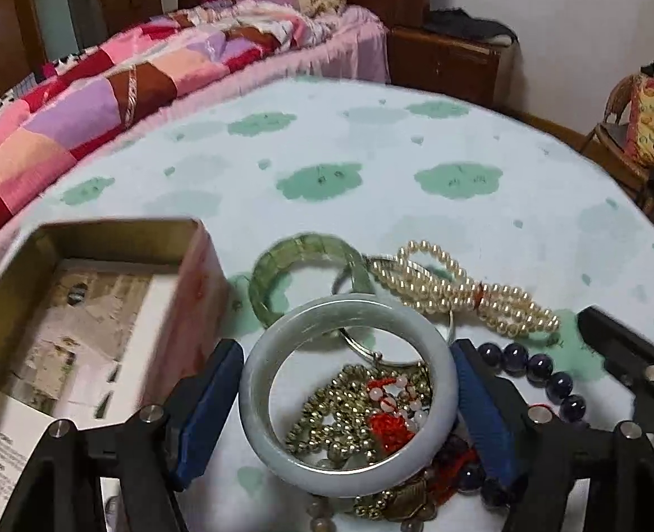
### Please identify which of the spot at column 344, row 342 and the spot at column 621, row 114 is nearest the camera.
the spot at column 344, row 342

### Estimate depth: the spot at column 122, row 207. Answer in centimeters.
25.3 centimetres

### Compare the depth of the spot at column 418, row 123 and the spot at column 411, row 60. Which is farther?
the spot at column 411, row 60

